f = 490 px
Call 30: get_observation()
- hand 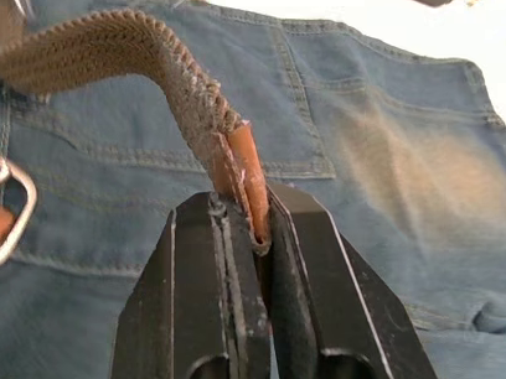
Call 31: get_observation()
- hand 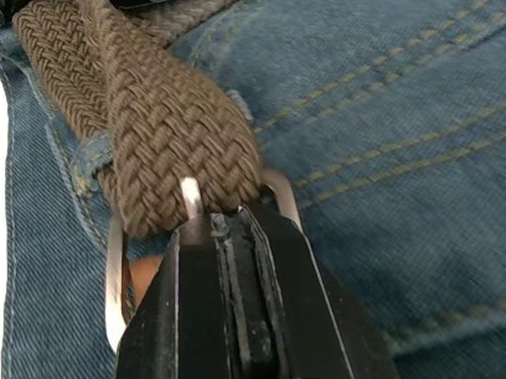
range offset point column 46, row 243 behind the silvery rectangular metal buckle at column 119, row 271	4.6cm
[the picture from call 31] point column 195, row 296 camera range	6.4cm
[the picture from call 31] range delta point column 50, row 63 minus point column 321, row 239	4.6cm
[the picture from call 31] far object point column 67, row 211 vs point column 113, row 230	point column 67, row 211
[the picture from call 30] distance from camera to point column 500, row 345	29.2cm
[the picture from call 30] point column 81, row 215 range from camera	21.6cm
